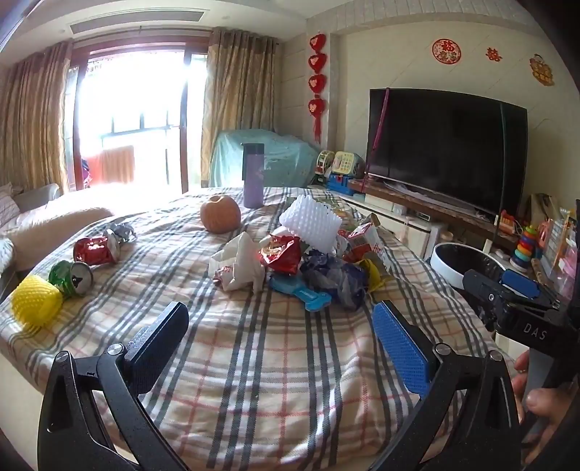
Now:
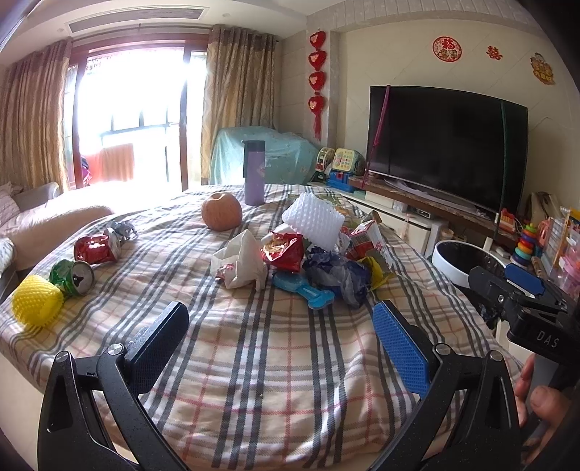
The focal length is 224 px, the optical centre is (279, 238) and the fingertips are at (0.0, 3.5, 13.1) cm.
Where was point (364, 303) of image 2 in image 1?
[361, 305]
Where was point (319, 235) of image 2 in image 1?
[316, 237]
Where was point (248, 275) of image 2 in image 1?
[246, 277]
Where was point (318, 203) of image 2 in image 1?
[316, 205]
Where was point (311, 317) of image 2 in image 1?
[308, 319]
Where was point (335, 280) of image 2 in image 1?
[332, 283]
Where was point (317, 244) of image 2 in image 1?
[315, 247]
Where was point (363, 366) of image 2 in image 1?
[359, 368]
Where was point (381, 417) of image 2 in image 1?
[377, 419]
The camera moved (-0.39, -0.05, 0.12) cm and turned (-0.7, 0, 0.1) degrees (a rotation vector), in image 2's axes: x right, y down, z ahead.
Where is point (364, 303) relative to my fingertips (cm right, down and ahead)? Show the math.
Match in image 1: (361, 305)
Lens distortion: small
Without the rotation = (361, 305) rotated by (0.7, 0, -0.1) degrees = (361, 302)
Parallax in x = 361 − 364 = -3 px, too small to triangulate
Depth ≈ 28.0 cm
Right of the camera ≈ 11.7 cm
Down from the camera ≈ 8.8 cm
Offset = (right, down, depth) − fingertips = (11.7, 8.8, 28.0) − (0.0, 3.5, 13.1) = (11.7, 5.3, 14.9) cm
Would closing now pinch that exact spot? no
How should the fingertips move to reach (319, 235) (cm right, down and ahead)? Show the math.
Match in image 1: (316, 237)
Lens distortion: small
Without the rotation = (316, 237) rotated by (0.7, 0, -0.1) degrees = (316, 234)
Parallax in x = 316 − 319 = -3 px, too small to triangulate
Depth ≈ 29.8 cm
Right of the camera = (x − centre x) × depth / focal length = (319 − 279) × 29.8 / 224 = 5.3 cm
Down from the camera = (y − centre y) × depth / focal length = (235 − 238) × 29.8 / 224 = -0.4 cm
Offset = (right, down, depth) − fingertips = (5.3, -0.4, 29.8) − (0.0, 3.5, 13.1) = (5.3, -3.9, 16.7) cm
Would closing now pinch that exact spot? no
